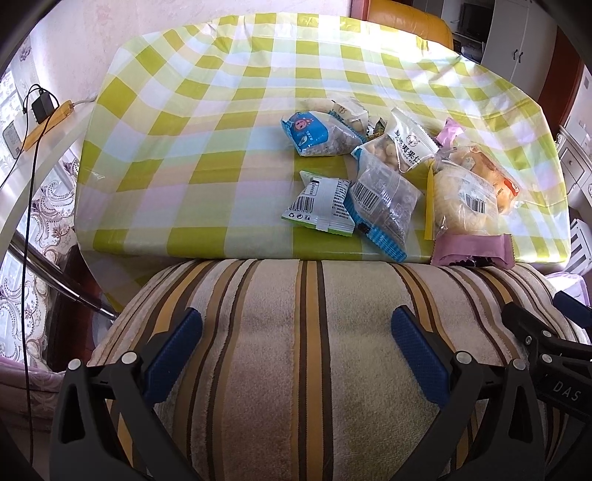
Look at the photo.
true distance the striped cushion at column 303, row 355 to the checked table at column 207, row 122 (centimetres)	33
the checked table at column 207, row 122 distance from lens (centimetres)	29
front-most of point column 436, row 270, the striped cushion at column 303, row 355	striped cushion at column 303, row 355
